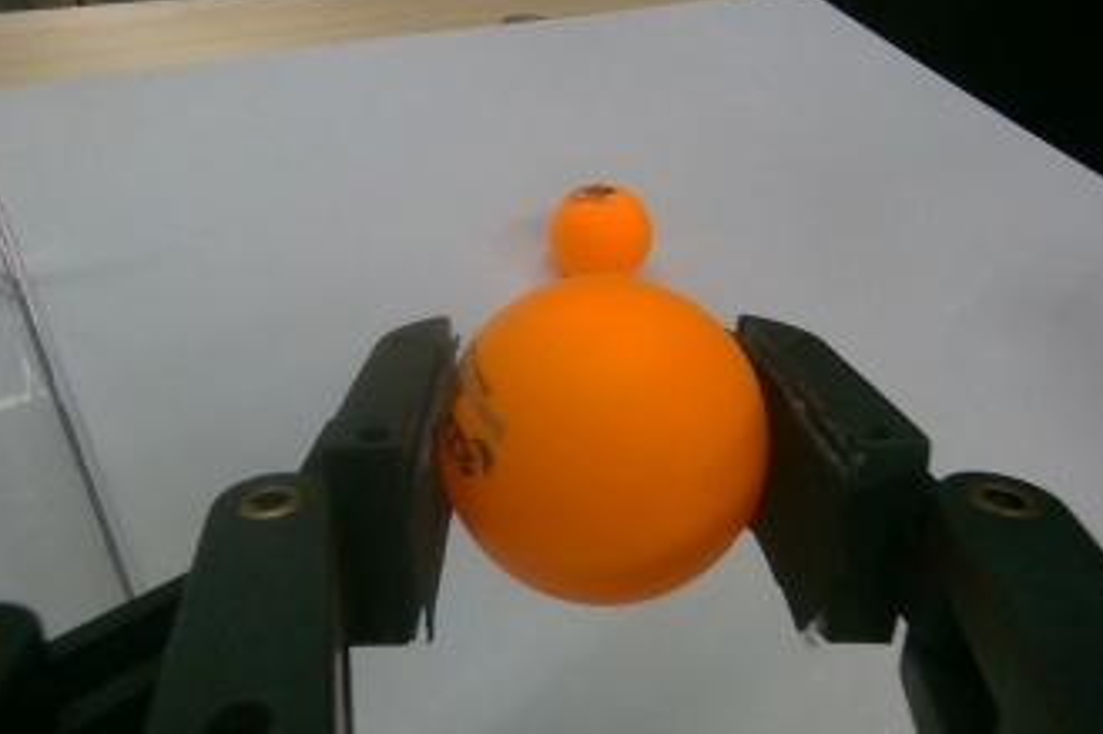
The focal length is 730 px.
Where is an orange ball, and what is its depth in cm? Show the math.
Location: (598, 236)
Opposite edges: (551, 229), (652, 229)
Apparent size = 652 − 551 = 101 px
Real size ≈ 3.8 cm
Distance = focal length × real size ÷ apparent size = 730 × 3.8 ÷ 101 = 27.5 cm
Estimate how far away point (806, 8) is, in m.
0.544
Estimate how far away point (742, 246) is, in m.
0.335
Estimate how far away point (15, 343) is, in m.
0.223
